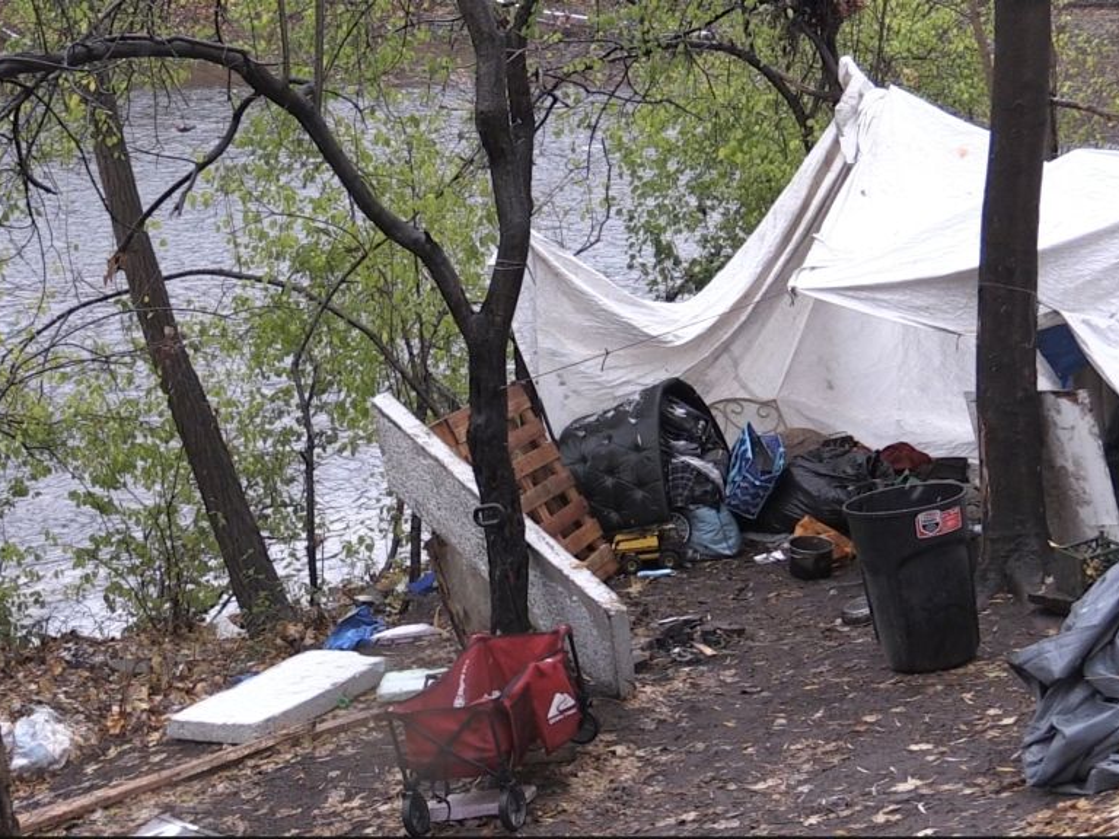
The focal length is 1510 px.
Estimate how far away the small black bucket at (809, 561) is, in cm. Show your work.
Endpoints: (785, 558), (835, 558)
Physical span ≈ 29.2 cm
Span in pixels = 835 − 785 = 50 px
Distance = focal length × physical span / span in pixels = 1510 × 29.2 / 50 = 881.8 cm
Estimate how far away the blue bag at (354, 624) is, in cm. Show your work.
Endpoints: (325, 648), (373, 605)
Physical span ≈ 39.6 cm
Span in pixels = √((373 − 325)² + (648 − 605)²) = 64 px
Distance = focal length × physical span / span in pixels = 1510 × 39.6 / 64 = 934.3 cm
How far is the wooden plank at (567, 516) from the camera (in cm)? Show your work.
Endpoints: (543, 513), (589, 513)
Physical span ≈ 28.7 cm
Span in pixels = 589 − 543 = 46 px
Distance = focal length × physical span / span in pixels = 1510 × 28.7 / 46 = 942.1 cm
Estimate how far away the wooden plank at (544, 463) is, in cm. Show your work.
Endpoints: (516, 478), (569, 469)
Physical span ≈ 33.8 cm
Span in pixels = √((569 − 516)² + (478 − 469)²) = 54 px
Distance = focal length × physical span / span in pixels = 1510 × 33.8 / 54 = 945.1 cm
